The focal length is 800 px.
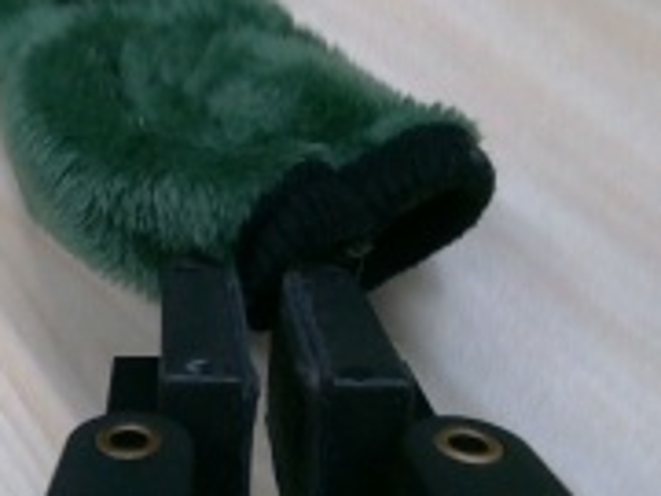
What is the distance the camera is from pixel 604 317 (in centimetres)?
14.4

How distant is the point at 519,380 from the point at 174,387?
0.081 m

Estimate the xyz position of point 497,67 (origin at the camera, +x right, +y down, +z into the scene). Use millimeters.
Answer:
(32, -36, 167)

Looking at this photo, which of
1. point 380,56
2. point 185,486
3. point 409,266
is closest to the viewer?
point 185,486

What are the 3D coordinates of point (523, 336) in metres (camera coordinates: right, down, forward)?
(0.031, 0.015, 0.142)

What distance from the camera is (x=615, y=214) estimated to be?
153 millimetres

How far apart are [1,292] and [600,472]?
4.17 inches

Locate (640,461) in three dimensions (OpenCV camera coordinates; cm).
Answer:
(4.7, 3.3, 13.4)

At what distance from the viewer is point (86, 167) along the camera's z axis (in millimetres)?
111

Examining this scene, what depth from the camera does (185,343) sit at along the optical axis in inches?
3.06

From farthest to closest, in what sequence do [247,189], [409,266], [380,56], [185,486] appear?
[380,56]
[409,266]
[247,189]
[185,486]

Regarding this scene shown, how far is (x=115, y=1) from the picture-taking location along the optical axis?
0.153 meters

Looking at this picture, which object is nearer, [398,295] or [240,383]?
[240,383]

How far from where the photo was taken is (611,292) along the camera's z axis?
0.146m

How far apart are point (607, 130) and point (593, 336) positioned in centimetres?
4.2

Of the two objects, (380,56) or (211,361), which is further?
(380,56)

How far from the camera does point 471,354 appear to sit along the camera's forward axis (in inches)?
5.54

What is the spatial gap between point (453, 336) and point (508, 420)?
16mm

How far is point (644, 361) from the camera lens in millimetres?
141

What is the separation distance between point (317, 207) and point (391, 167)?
12 mm

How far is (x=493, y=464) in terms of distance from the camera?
0.227ft

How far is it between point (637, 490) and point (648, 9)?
9.6 cm

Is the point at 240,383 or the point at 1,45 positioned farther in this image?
the point at 1,45
